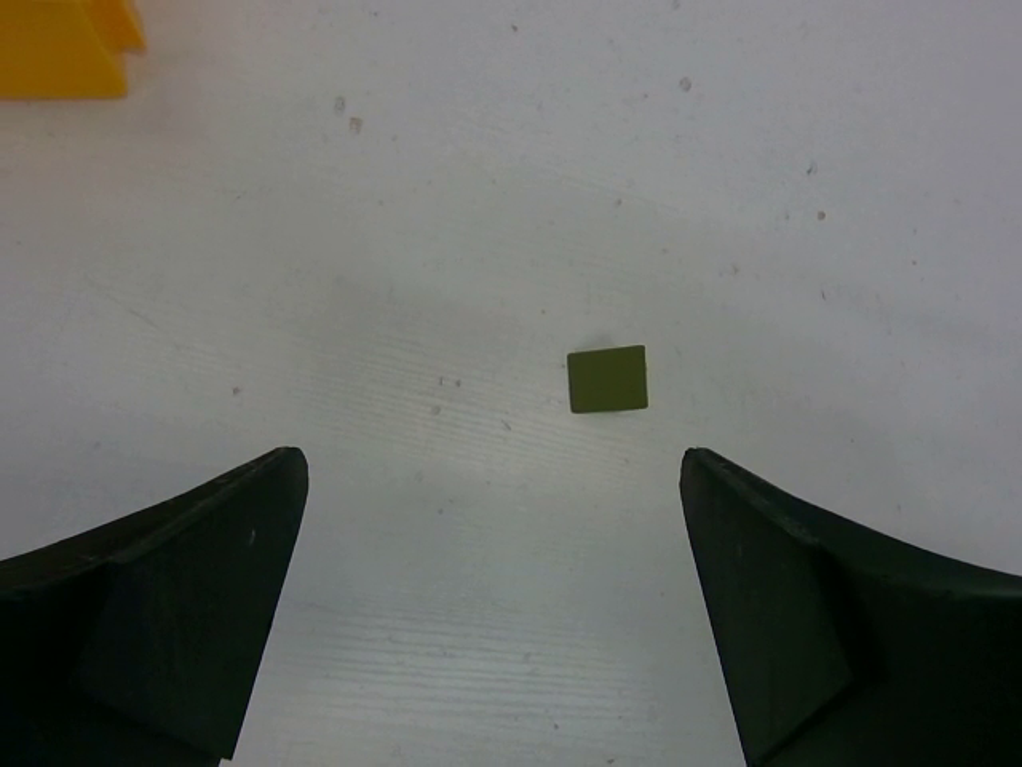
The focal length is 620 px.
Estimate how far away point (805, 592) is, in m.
0.09
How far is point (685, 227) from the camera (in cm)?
32.8
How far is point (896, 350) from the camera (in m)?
0.36
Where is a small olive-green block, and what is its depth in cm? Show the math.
Location: (604, 376)
Edges: (568, 383), (645, 377)
Span in pixels = √((645 − 568)² + (383 − 377)²) = 77 px
Physical span ≈ 3.7 cm
Depth = focal length × physical span ÷ span in pixels = 620 × 3.7 ÷ 77 = 29.8 cm
